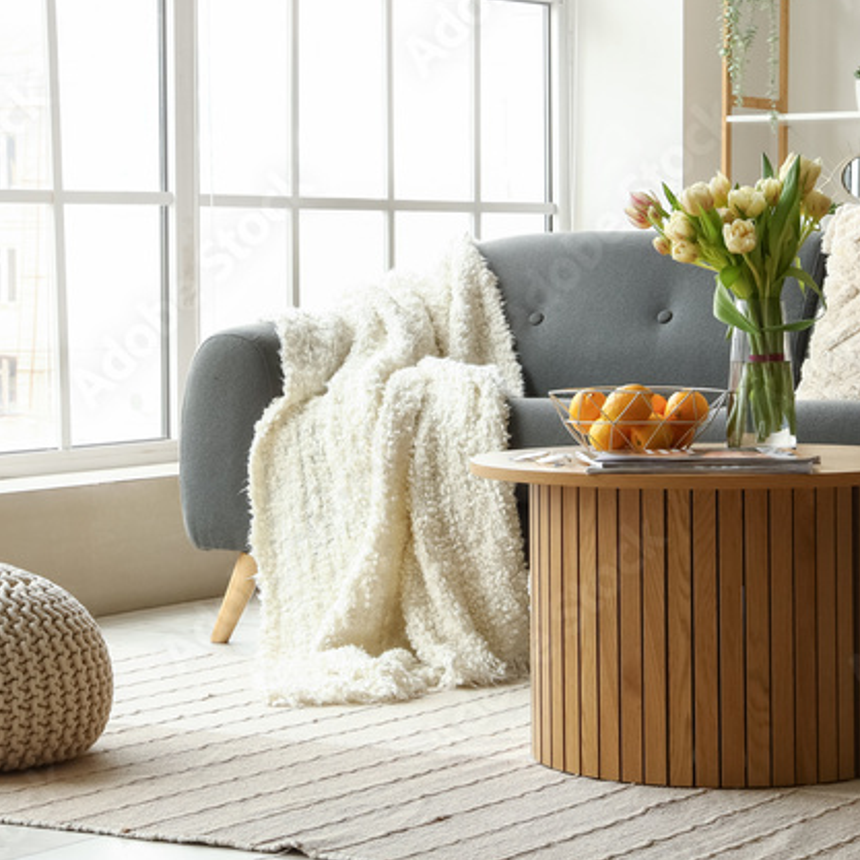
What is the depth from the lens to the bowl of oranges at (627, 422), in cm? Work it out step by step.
Edge pixels: (550, 399), (726, 399)
Real size across the line of sight ≈ 25.8 cm
Size in pixels = 726 − 550 = 176 px
Focal length ≈ 2080 px
Depth = focal length × real size / size in pixels = 2080 × 25.8 / 176 = 304.9 cm
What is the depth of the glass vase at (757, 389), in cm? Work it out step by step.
Edge pixels: (773, 333), (768, 450)
Real size across the line of sight ≈ 17.9 cm
Size in pixels = √((773 − 768)² + (450 − 333)²) = 117 px
Depth = focal length × real size / size in pixels = 2080 × 17.9 / 117 = 318.2 cm
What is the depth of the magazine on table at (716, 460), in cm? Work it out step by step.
Edge pixels: (584, 460), (818, 460)
Real size across the line of sight ≈ 33.6 cm
Size in pixels = 818 − 584 = 234 px
Depth = focal length × real size / size in pixels = 2080 × 33.6 / 234 = 298.7 cm
